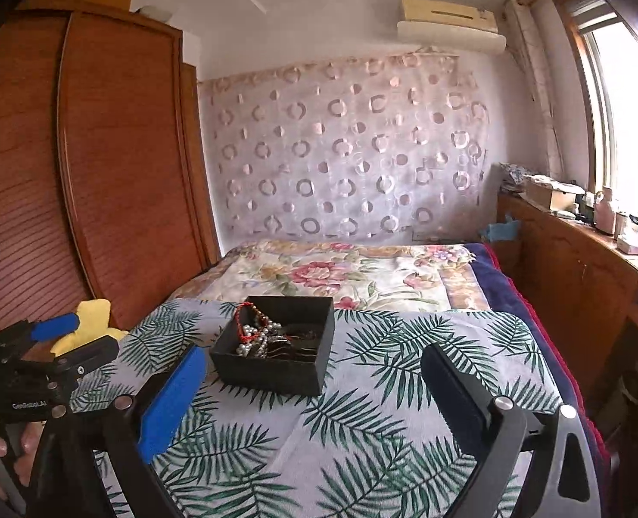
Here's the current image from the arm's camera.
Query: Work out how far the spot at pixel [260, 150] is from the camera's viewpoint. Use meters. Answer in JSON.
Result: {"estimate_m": 2.035}
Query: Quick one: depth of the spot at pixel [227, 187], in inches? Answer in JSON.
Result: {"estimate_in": 86.9}
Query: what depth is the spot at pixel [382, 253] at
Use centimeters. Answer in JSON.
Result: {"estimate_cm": 136.5}
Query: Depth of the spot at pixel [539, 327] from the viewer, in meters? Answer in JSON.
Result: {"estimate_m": 0.646}
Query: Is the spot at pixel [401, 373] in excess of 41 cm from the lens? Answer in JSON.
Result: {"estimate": false}
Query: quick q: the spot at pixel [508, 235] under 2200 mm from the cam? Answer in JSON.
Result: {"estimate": true}
